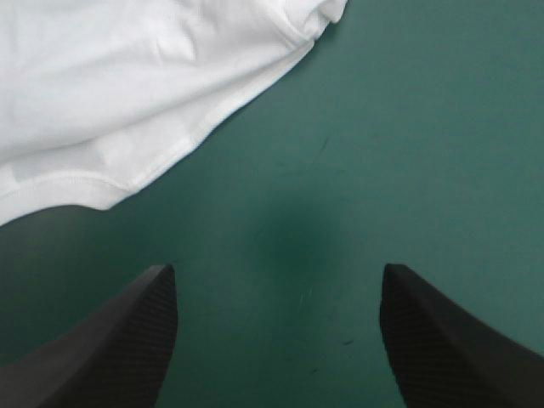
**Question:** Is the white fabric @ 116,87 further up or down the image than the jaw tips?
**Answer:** up

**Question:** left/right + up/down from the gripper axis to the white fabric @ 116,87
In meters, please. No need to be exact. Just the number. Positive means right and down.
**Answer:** [-0.11, -0.03]

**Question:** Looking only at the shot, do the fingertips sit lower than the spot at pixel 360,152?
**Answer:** yes

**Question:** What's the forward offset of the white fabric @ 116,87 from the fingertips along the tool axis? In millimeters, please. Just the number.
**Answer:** 207

